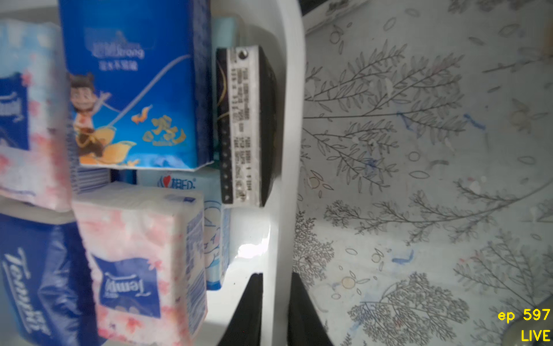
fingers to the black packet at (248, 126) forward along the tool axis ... 2 centimetres
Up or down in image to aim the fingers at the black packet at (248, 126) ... up
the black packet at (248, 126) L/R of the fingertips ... left
